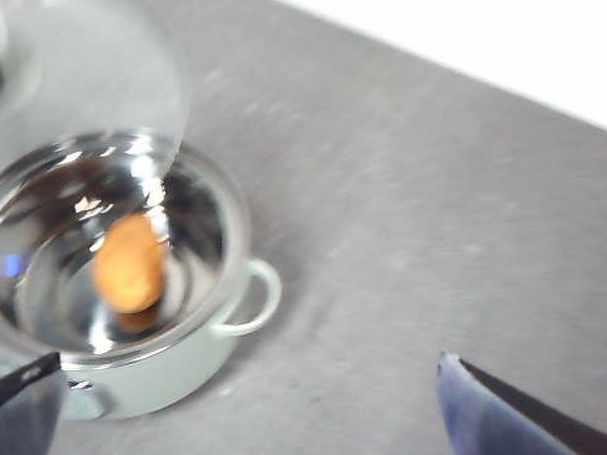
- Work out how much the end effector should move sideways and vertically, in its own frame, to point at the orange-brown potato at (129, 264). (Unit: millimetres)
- Left by 107 millimetres, down by 109 millimetres.
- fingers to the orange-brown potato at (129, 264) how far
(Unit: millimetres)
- 369 millimetres.
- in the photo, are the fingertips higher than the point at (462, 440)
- Yes.
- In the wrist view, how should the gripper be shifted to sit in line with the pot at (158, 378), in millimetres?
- Left by 76 millimetres, down by 181 millimetres.
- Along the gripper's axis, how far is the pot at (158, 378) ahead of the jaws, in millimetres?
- 270 millimetres.
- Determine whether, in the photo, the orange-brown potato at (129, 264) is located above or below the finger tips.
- Above.
